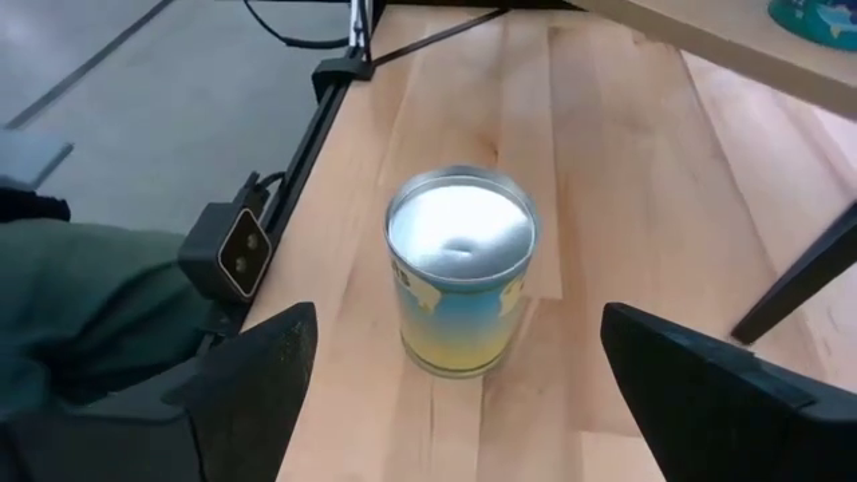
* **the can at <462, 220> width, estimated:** 5.6 cm
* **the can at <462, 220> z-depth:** 19.0 cm
